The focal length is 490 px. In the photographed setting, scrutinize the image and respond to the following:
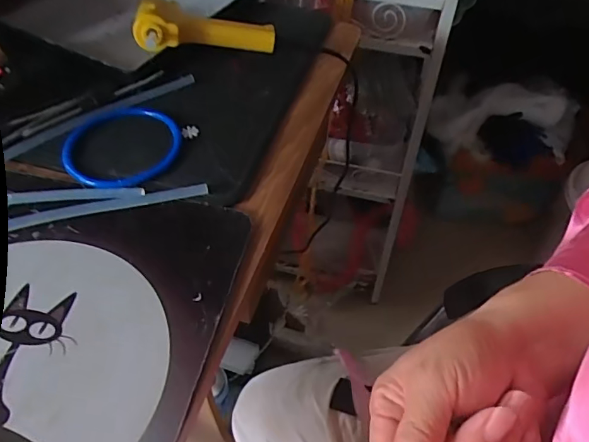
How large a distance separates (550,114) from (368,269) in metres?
0.503

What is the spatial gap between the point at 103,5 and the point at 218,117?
307 mm

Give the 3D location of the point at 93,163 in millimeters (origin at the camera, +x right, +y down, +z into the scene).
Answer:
(-151, -43, 366)

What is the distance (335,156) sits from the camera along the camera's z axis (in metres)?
0.829

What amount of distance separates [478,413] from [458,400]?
1.0 centimetres

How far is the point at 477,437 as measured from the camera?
8.77 inches

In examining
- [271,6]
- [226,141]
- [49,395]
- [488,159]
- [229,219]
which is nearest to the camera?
[49,395]

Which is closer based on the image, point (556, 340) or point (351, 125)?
point (556, 340)

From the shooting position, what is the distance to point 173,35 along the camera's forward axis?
16.09 inches

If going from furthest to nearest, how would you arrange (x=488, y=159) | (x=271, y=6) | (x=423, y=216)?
(x=423, y=216) > (x=488, y=159) > (x=271, y=6)

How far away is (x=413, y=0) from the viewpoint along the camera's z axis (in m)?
0.597

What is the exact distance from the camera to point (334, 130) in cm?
83.4

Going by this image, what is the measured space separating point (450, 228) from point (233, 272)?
104.4 cm

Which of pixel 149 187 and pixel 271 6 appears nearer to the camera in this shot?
pixel 149 187

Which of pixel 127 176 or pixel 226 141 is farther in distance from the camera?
pixel 226 141

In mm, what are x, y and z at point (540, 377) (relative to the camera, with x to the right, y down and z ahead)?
(129, 82, 256)

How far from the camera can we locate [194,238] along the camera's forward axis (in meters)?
0.327

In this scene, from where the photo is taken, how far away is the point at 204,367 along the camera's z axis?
270mm

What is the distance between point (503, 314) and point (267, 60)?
0.303m

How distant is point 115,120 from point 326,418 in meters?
0.322

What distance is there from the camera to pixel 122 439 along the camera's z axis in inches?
9.55

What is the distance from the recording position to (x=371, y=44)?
652 millimetres

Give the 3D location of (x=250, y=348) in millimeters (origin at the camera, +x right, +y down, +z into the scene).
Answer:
(-65, 189, 719)
